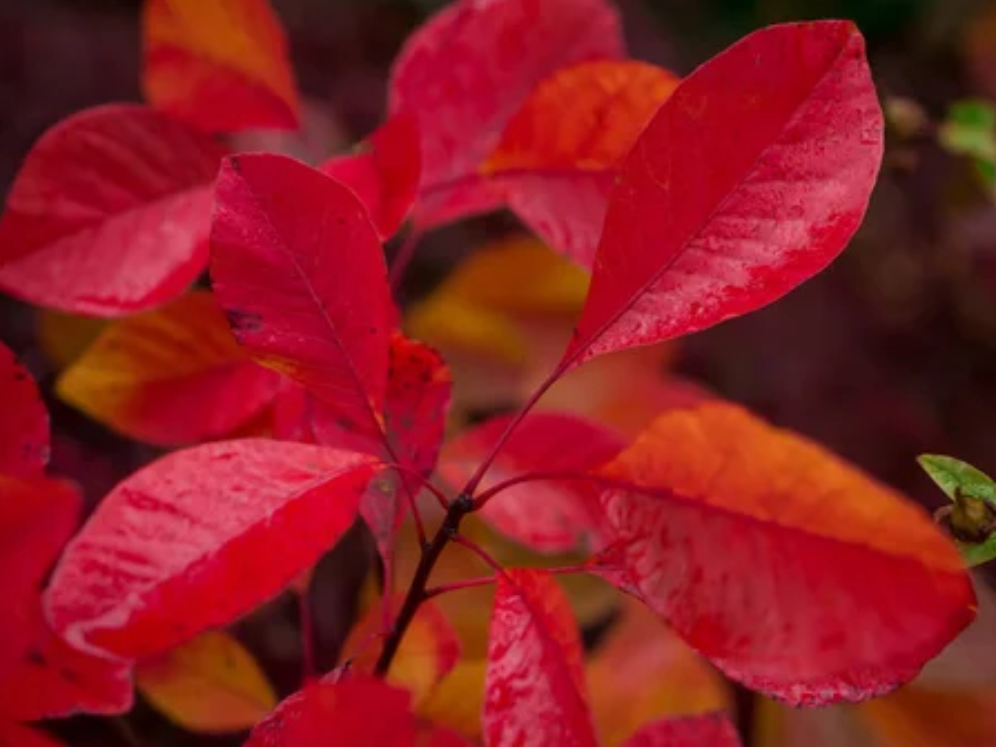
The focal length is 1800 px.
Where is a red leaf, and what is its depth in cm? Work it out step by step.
Pixel: (780, 556)
Edges: (607, 467), (950, 641)
Span in pixels = sqrt((950 - 607)^2 + (641 - 467)^2) = 385 px
Actual span ≈ 5.3 cm
Depth = focal length * actual span / span in pixels = 1800 * 5.3 / 385 = 24.8 cm
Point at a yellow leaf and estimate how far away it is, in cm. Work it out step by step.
Pixel: (208, 685)
Edges: (137, 672), (275, 699)
Span in pixels = sqrt((275 - 137)^2 + (699 - 672)^2) = 141 px
Actual span ≈ 2.5 cm
Depth = focal length * actual span / span in pixels = 1800 * 2.5 / 141 = 31.9 cm
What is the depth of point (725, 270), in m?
0.247
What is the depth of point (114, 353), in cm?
30.3
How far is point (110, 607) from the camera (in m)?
0.237
